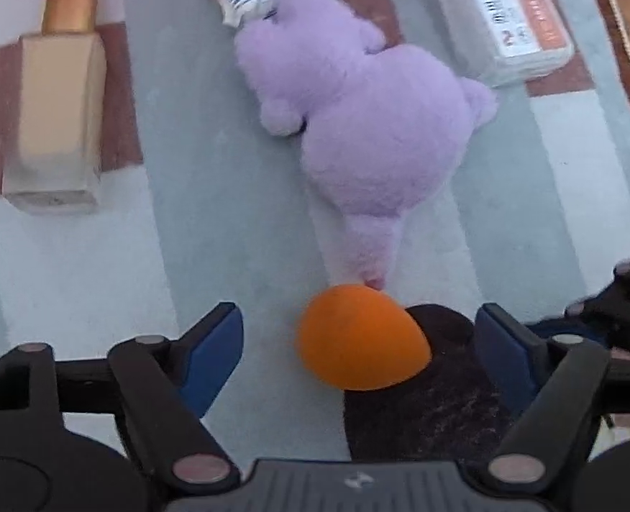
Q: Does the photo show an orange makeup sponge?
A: Yes
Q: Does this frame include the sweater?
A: No
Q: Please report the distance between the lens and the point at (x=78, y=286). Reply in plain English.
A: Judging by eye, the point at (x=78, y=286) is 0.199 meters from the camera.
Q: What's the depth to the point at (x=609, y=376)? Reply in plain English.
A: The scene depth at the point at (x=609, y=376) is 0.088 meters.
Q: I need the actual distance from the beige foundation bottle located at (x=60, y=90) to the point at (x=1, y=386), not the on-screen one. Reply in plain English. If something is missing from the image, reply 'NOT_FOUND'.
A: The point at (x=1, y=386) lies at a distance from the beige foundation bottle located at (x=60, y=90) of about 0.133 meters.
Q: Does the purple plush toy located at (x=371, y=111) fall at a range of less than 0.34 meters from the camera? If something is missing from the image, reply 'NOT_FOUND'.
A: Yes
